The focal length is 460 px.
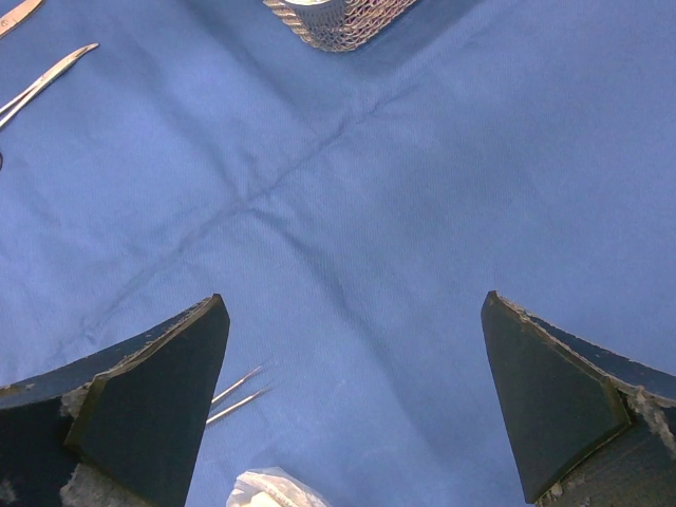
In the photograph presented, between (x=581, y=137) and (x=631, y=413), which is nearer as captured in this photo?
(x=631, y=413)

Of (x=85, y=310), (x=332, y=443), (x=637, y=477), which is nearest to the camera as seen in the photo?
(x=637, y=477)

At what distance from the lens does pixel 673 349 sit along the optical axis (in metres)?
0.231

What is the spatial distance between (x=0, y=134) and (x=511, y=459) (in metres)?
0.380

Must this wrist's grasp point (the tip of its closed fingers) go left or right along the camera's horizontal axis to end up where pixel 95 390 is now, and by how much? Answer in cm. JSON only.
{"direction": "left", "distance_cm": 4.5}

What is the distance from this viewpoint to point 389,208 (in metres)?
0.266

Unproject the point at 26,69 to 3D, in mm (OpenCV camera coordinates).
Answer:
(-213, -126, 320)

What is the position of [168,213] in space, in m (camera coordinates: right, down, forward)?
(-0.104, -0.025, 0.287)

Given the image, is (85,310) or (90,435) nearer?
(90,435)

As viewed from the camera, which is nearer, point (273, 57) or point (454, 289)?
point (454, 289)

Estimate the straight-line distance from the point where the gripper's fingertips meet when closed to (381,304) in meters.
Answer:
0.112

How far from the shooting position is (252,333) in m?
0.268

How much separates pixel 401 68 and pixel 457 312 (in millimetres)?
151

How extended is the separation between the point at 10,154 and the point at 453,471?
34.3cm

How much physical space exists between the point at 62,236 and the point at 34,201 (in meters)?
0.033

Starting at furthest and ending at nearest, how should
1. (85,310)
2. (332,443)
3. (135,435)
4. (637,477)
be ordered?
(85,310) > (332,443) > (135,435) > (637,477)

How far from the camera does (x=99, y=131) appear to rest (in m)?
0.304

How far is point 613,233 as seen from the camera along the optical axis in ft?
0.802

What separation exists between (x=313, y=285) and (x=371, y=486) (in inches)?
4.49

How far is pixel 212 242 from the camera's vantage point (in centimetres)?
27.9

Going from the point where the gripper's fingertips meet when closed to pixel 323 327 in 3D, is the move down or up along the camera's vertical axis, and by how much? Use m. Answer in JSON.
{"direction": "down", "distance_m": 0.025}

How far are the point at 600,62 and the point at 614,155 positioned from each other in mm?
57

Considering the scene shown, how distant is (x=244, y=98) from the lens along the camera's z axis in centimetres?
29.0

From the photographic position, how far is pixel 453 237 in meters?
0.258

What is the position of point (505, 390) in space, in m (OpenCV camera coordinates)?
(0.047, 0.038, 0.125)

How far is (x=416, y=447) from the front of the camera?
24.5 cm

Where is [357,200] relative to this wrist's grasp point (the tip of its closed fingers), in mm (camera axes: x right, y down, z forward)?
(7, -49, 120)
